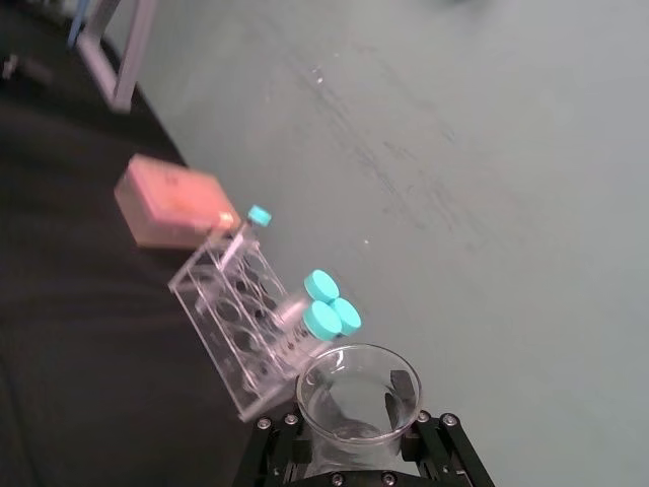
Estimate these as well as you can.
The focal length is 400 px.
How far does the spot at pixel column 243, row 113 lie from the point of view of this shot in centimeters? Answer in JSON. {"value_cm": 90.9}
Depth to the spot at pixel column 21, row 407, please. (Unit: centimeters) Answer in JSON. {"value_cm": 26.0}
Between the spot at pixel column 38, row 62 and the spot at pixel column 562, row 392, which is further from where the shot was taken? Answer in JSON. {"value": "spot at pixel column 562, row 392"}
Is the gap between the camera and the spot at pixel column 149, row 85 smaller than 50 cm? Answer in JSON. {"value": false}
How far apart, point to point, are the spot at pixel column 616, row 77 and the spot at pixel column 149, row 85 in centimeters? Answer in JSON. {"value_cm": 105.2}
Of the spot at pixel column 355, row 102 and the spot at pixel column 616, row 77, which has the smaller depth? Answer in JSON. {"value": "spot at pixel column 616, row 77"}
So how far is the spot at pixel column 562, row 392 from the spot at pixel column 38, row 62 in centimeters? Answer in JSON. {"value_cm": 85.0}
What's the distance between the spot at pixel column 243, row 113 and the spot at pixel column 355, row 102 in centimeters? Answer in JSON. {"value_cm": 28.2}
